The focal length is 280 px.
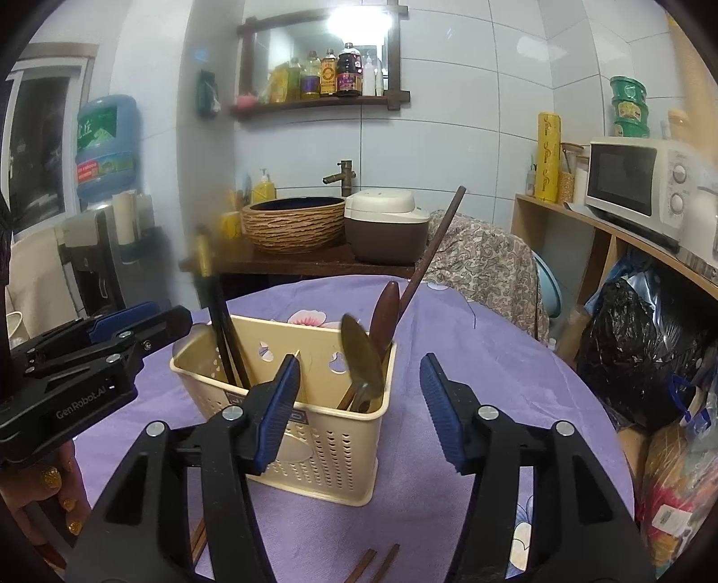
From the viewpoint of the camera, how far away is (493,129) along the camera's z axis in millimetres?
919

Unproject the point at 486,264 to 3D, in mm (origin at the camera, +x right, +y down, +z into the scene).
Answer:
(343, -67, 695)

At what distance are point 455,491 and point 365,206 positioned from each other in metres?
0.62

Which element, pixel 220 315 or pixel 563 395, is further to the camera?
pixel 563 395

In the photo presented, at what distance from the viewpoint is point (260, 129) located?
1.01 meters

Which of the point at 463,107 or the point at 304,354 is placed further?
the point at 463,107

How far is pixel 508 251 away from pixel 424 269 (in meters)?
0.65

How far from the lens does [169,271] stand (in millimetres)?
892

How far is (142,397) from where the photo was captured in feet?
0.90

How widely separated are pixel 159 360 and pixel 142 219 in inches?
27.77

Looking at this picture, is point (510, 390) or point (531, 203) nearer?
point (510, 390)

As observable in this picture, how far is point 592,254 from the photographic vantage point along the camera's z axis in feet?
2.30

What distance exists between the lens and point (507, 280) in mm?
709

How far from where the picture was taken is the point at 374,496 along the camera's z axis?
20.0 cm

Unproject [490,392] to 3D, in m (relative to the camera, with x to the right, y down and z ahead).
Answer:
(0.167, 0.132, 0.308)

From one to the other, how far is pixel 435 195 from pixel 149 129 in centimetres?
118.0

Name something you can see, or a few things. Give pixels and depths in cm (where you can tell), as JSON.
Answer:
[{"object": "long wooden handle", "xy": [430, 250]}, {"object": "metal spoon", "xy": [361, 354]}, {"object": "cream perforated utensil caddy", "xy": [327, 448], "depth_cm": 14.5}, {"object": "brown wooden spoon", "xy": [387, 309], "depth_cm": 15.7}]

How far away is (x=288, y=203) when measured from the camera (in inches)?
40.44
